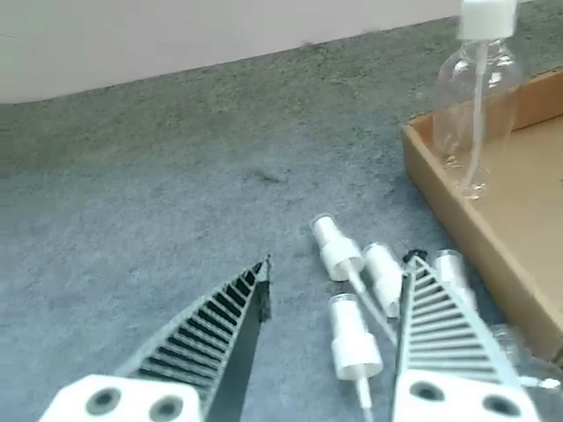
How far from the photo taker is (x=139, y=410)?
72mm

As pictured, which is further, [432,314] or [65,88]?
[65,88]

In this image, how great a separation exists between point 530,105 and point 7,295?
0.405 meters

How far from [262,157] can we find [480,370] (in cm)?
27.0

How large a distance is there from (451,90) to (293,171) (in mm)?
137

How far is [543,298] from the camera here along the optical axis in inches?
6.70

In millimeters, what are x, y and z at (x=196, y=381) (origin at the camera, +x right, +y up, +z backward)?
(-18, -37, -86)

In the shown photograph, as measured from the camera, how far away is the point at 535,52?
13.17 inches

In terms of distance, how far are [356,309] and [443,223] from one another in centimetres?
8.1

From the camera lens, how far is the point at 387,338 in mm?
218

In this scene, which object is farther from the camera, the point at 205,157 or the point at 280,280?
the point at 205,157

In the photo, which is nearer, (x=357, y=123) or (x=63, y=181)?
(x=357, y=123)

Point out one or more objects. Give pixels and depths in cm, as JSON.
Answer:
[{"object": "capped bottle", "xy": [471, 105], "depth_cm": 20.6}]

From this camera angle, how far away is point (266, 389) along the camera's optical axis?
21.7 cm

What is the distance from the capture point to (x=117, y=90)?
0.465 metres

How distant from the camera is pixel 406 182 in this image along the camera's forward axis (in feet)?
0.921

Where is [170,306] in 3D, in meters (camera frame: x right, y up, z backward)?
(-0.074, -0.064, -0.264)

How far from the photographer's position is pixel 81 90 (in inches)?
19.04
